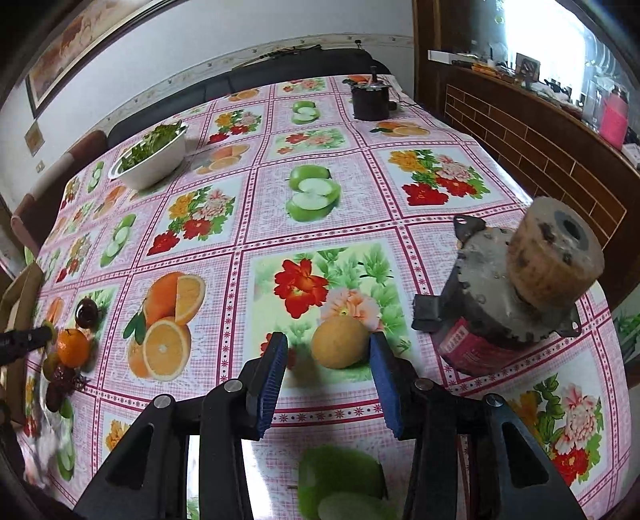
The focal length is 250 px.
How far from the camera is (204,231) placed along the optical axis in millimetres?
203

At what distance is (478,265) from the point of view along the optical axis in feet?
0.283

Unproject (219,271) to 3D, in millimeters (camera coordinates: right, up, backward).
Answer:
(-80, 3, -171)

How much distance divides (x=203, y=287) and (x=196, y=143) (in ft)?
1.073

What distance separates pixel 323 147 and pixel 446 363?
0.259 meters

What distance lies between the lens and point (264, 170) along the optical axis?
249 mm

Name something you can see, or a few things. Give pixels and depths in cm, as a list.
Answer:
- round yellow-brown fruit [340,342]: 11.3 cm
- round tan pulley [516,280]: 6.0 cm

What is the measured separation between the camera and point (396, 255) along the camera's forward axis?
16.1cm

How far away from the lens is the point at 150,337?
0.468 ft

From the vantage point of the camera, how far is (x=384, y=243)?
6.62 inches

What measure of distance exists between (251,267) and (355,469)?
14.3 cm

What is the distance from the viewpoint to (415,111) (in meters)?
0.336

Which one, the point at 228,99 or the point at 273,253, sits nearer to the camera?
the point at 273,253

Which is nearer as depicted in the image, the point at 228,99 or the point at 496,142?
the point at 228,99

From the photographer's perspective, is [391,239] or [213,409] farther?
[391,239]

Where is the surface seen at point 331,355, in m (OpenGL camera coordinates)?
(0.003, -0.038, -0.114)

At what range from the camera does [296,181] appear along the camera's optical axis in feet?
0.750

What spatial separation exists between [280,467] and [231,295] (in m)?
0.111
